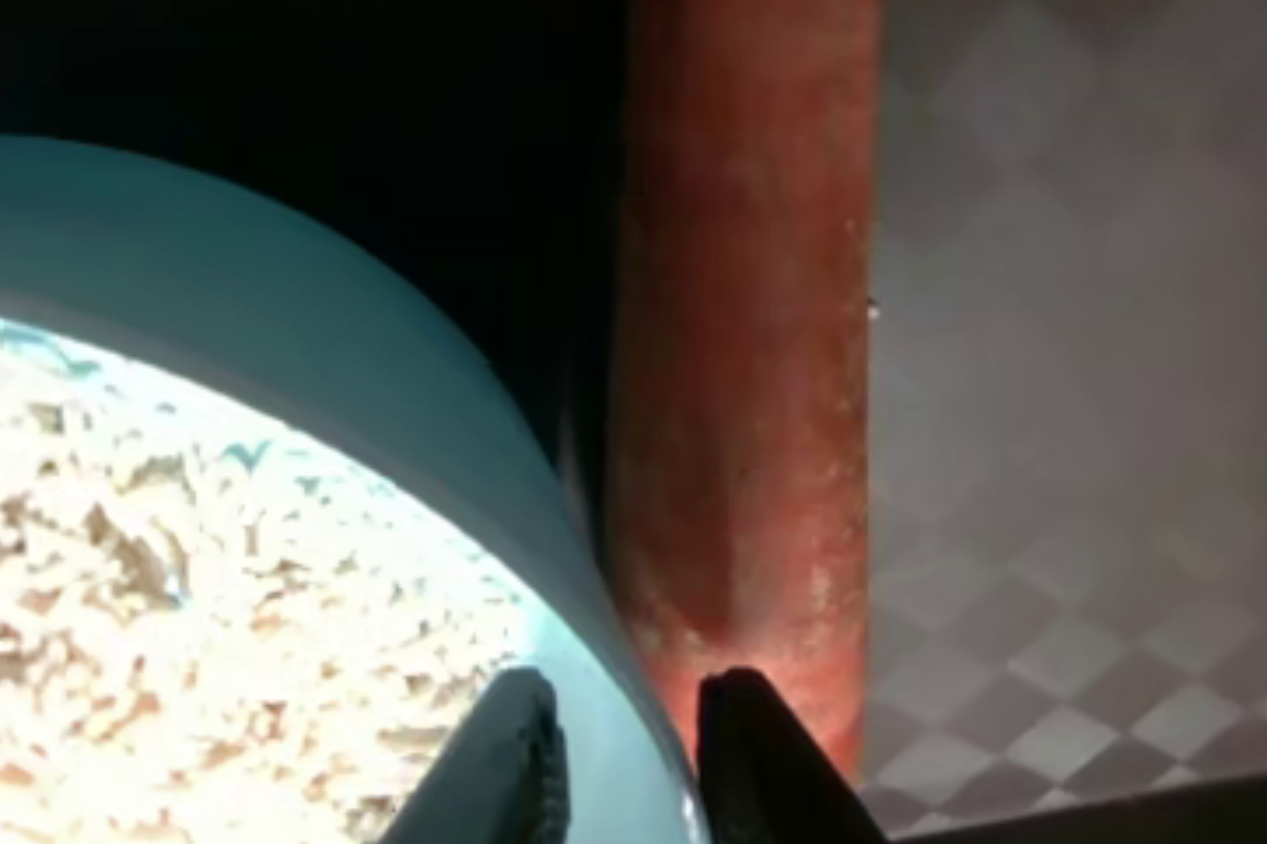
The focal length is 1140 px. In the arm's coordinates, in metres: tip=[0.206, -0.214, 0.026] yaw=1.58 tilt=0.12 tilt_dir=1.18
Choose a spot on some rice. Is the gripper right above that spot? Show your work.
Rice: pixel (33, 653)
Spot straight below the gripper: (606, 644)
Gap right in the picture: about -0.055 m
Gap up in the picture: about -0.005 m
Picture right, in the arm's axes = (cos(yaw), sin(yaw)) = (cos(1.58), sin(1.58)) = (-0.009, 1.000)
Picture up, in the arm's axes = (-sin(yaw), cos(yaw)) = (-1.000, -0.009)
Move = gap right * picture right + gap up * picture up = -0.055 * (-0.009, 1.000) + (-0.005) * (-1.000, -0.009) = (0.005, -0.055) m
Target = tip + move = (0.206, -0.214) + (0.005, -0.055) = (0.211, -0.269) m
Length of the move = sqrt(0.005^2 + (-0.055)^2) = 0.055 m
Lined up (within 0.02 m)? 0.055 >= 0.02, so no
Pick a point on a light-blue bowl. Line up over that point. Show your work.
Light-blue bowl: pixel (64, 236)
Spot straight below the gripper: (606, 644)
Gap right in the picture: about -0.035 m
Gap up in the picture: about 0.047 m
Picture right, in the arm's axes = (cos(yaw), sin(yaw)) = (cos(1.58), sin(1.58)) = (-0.009, 1.000)
Picture up, in the arm's axes = (-sin(yaw), cos(yaw)) = (-1.000, -0.009)
Move = gap right * picture right + gap up * picture up = -0.035 * (-0.009, 1.000) + 0.047 * (-1.000, -0.009) = (-0.047, -0.035) m
Target = tip + move = (0.206, -0.214) + (-0.047, -0.035) = (0.159, -0.249) m
Length of the move = sqrt((-0.047)^2 + (-0.035)^2) = 0.059 m
Lined up to begin with (within 0.02 m)? 0.059 >= 0.02, so no
